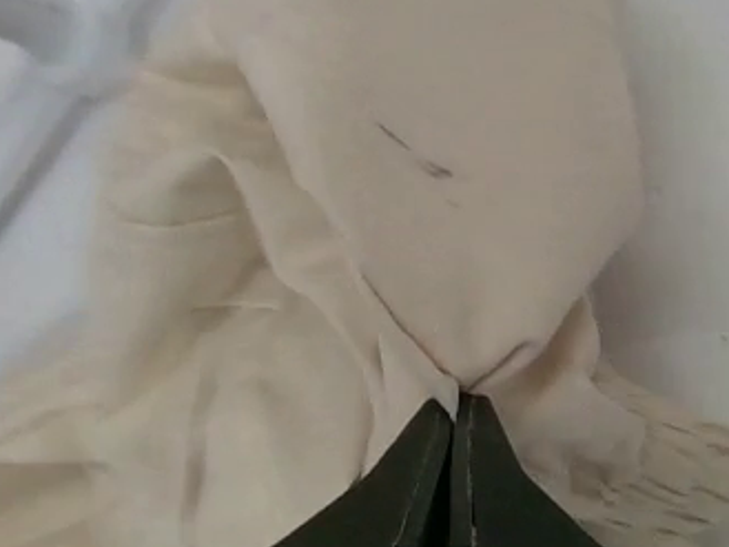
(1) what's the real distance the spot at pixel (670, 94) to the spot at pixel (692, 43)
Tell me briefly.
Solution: Estimated: 1.9 centimeters.
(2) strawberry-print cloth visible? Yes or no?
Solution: No
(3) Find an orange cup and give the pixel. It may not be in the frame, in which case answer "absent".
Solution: absent
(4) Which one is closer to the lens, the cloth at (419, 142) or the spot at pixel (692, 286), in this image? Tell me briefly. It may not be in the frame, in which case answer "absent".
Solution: Going with the cloth at (419, 142).
